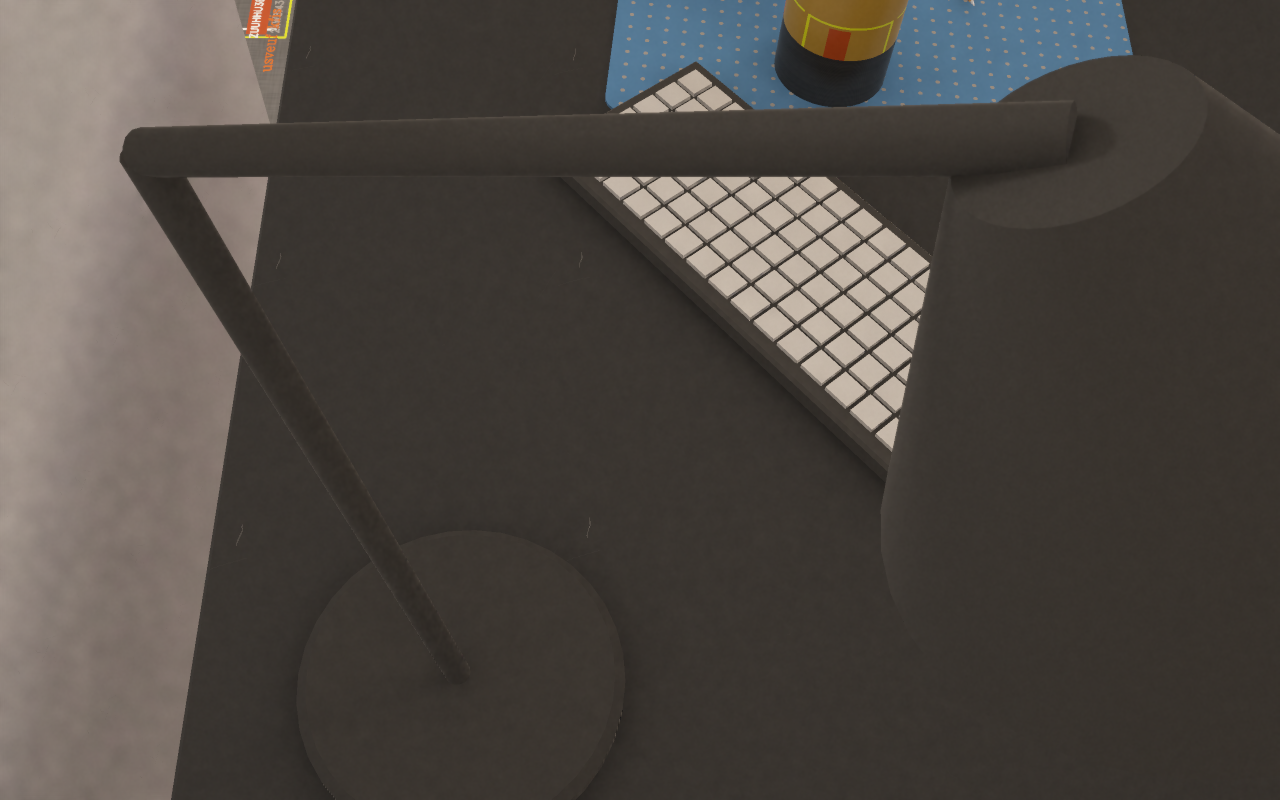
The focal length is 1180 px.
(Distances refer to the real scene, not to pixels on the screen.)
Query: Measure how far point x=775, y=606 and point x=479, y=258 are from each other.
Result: 27.3 cm.
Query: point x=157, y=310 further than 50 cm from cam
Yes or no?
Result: Yes.
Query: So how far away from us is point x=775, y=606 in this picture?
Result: 59.6 cm.
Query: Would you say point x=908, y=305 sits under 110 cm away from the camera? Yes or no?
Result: Yes.
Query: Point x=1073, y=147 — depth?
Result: 18.8 cm.
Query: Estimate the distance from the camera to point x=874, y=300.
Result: 68.0 cm.
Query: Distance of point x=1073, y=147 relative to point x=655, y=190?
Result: 53.7 cm.
